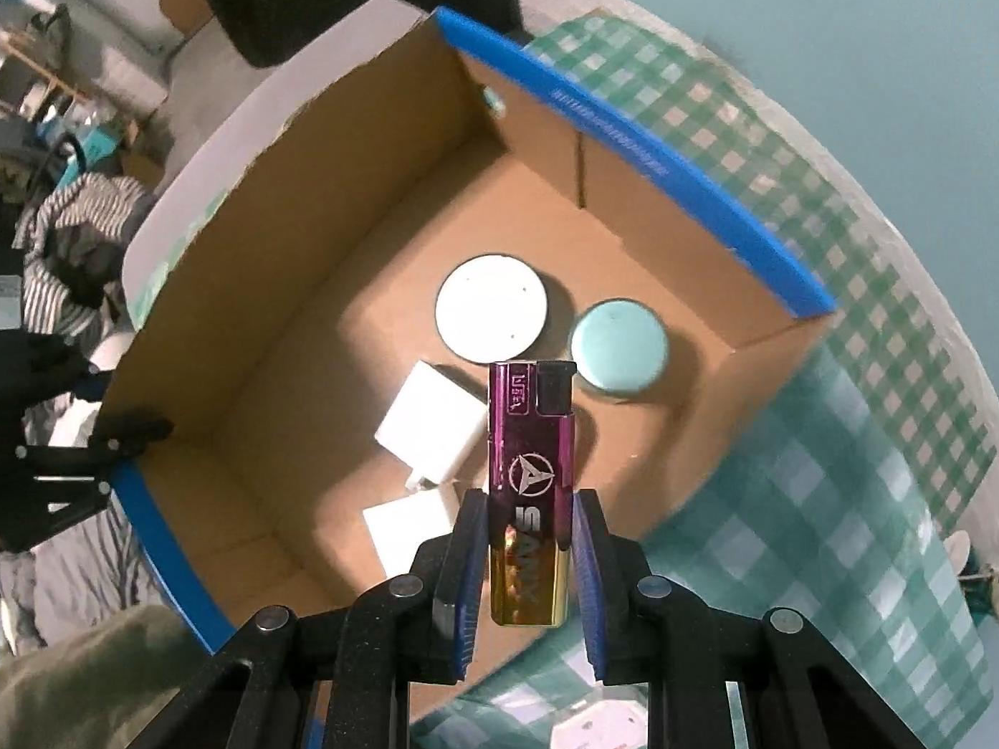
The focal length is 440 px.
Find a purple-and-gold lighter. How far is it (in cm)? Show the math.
Pixel: (532, 418)
Edges: (490, 492), (572, 494)
Size in the image = sqrt((572 - 490)^2 + (494 - 492)^2) = 82 px
True size ≈ 2.1 cm
Depth = focal length * true size / size in the image = 440 * 2.1 / 82 = 11.3 cm
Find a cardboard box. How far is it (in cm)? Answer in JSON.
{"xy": [278, 344], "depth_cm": 27.1}
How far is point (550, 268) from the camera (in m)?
0.255
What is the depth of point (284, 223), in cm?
20.4
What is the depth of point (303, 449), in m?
0.266
